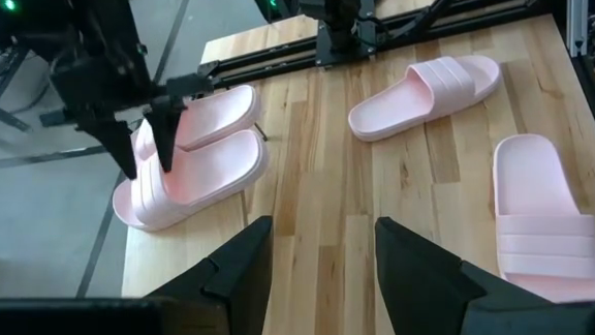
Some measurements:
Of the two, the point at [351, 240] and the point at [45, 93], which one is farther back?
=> The point at [45, 93] is the more distant one.
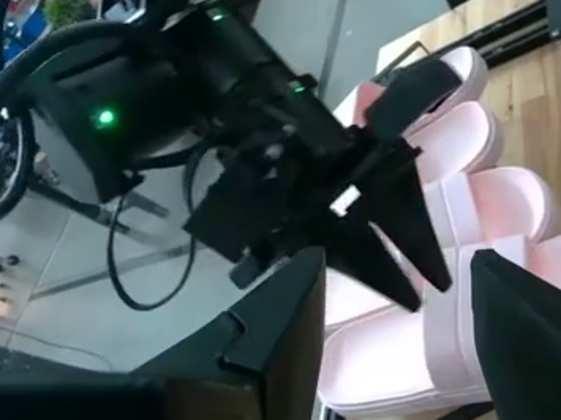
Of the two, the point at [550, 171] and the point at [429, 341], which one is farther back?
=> The point at [550, 171] is the more distant one.
